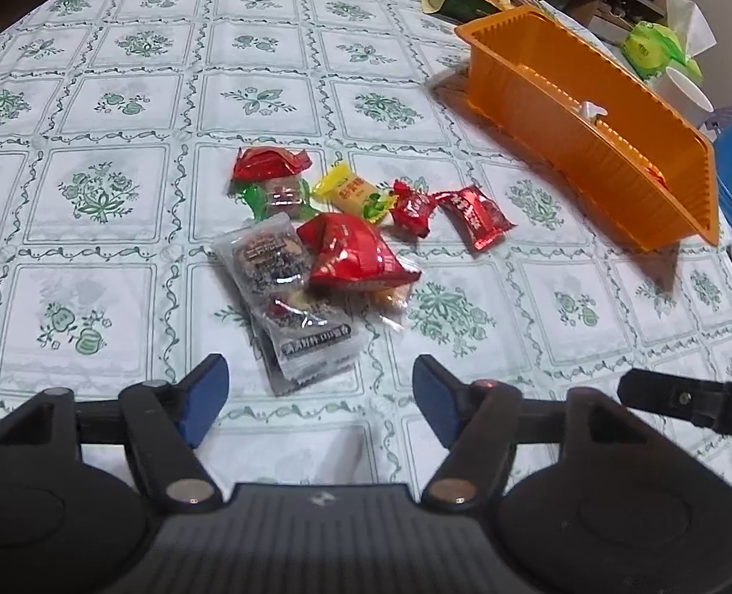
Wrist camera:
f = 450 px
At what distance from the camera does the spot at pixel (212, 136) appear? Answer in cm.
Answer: 27 centimeters
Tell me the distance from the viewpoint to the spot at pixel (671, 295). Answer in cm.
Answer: 32 centimeters
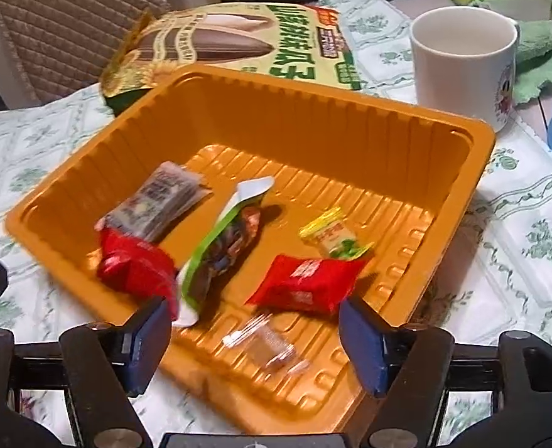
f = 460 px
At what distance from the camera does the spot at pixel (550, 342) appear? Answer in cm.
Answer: 23 centimeters
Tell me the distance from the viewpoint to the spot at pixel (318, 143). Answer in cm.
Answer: 34 centimeters
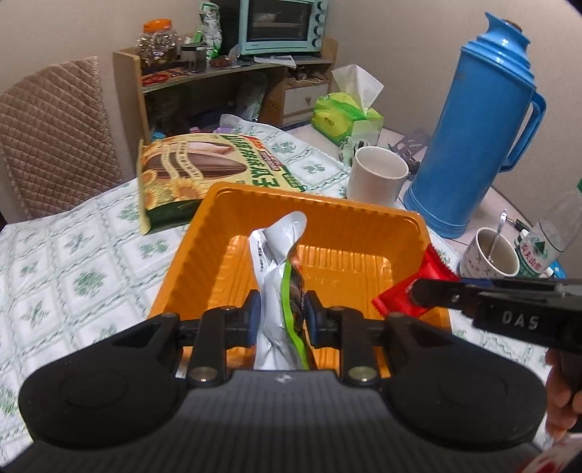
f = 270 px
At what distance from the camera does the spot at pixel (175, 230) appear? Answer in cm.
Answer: 35 centimeters
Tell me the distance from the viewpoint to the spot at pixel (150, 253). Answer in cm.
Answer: 32 centimeters
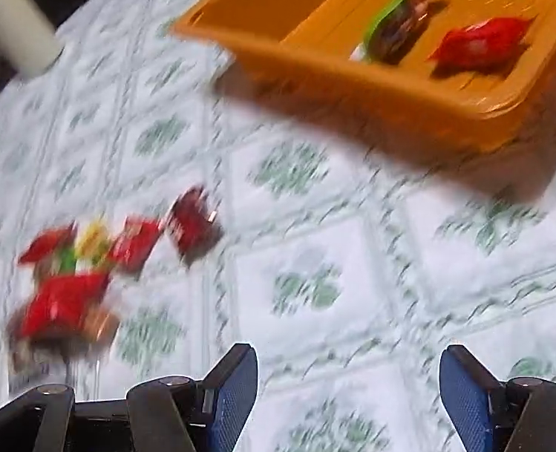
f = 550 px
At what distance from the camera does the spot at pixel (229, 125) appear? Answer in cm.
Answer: 40 centimeters
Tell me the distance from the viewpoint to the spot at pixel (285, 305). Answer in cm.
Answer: 29 centimeters
